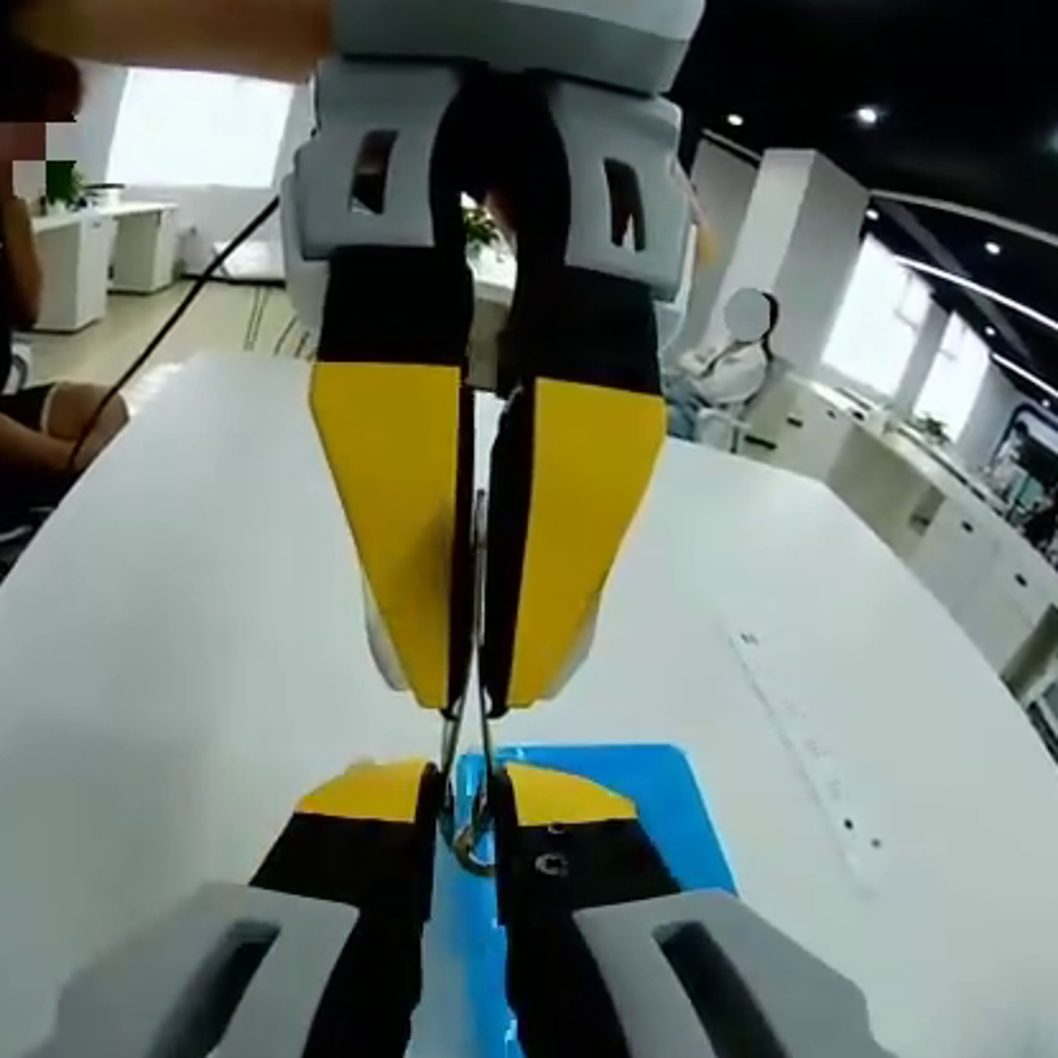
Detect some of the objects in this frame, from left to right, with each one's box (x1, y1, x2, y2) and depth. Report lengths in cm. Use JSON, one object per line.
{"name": "white desk", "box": [33, 201, 176, 331], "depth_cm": 300.2}
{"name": "white cabinet", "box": [33, 214, 117, 331], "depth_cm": 220.6}
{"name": "white cabinet", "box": [112, 207, 178, 293], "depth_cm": 305.2}
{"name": "white power strip", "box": [729, 630, 892, 892], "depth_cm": 26.6}
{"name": "white cabinet", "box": [770, 390, 857, 479], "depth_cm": 283.1}

